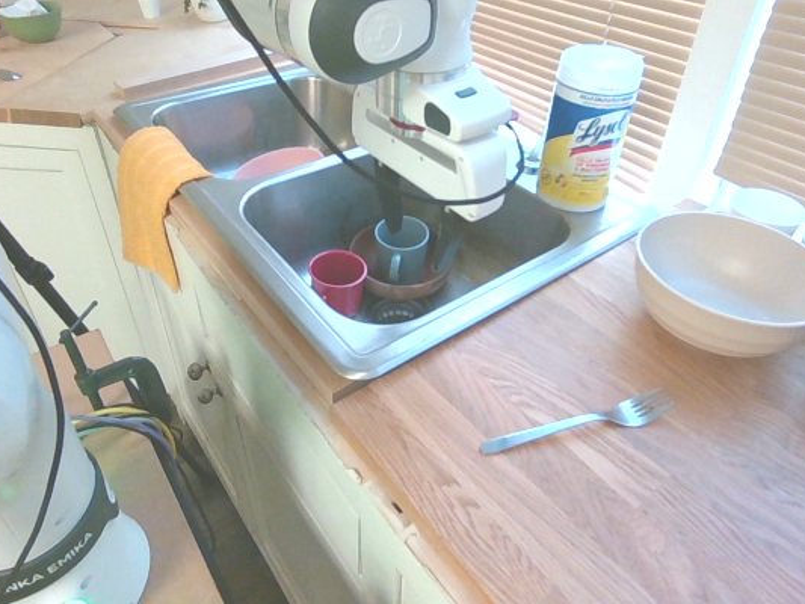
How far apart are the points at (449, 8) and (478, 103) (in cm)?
8.0
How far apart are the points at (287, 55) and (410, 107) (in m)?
0.114
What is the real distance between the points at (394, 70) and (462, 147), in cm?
9.2
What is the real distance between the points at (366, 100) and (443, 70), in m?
0.128
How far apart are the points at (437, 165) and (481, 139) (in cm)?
5.6
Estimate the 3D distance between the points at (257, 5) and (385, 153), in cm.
20.6
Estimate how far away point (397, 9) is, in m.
0.421
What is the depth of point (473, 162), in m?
0.499
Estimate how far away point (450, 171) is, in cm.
53.5
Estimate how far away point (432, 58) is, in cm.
49.2
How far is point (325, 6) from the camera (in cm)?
40.6
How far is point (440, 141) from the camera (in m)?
0.516
